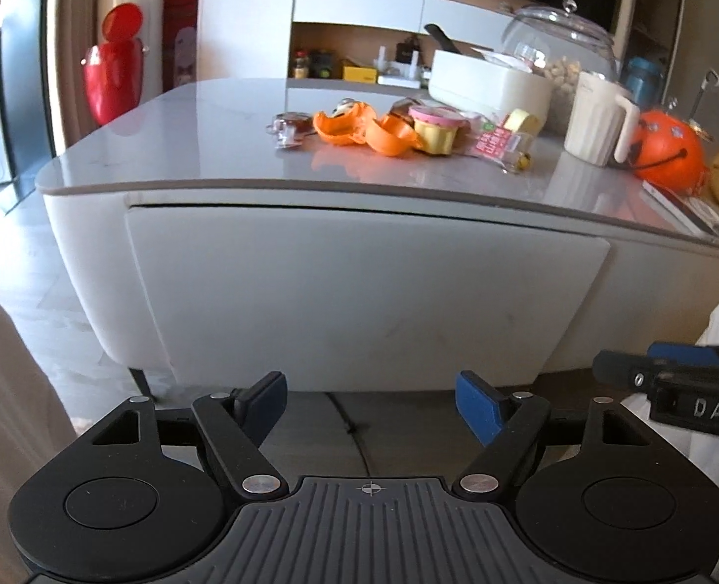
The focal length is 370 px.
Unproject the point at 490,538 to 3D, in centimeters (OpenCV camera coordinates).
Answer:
(2.1, 4.1, 4.8)

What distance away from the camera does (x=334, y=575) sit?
0.141ft

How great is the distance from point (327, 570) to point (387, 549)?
1.0 centimetres

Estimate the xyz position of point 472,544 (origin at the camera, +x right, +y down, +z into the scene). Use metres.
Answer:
(0.018, 0.041, 0.048)

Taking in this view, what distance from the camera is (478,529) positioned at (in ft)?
0.166

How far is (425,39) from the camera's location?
62.46 inches

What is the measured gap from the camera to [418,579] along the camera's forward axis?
0.042 m

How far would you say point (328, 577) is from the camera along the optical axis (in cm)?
4.3

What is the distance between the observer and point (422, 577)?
42 millimetres

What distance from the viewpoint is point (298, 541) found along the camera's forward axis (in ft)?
0.161

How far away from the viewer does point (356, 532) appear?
0.051m

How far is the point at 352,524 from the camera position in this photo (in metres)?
0.053

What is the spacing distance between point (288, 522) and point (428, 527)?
0.077 ft

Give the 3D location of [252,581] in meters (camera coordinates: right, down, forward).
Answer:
(-0.016, 0.043, 0.041)
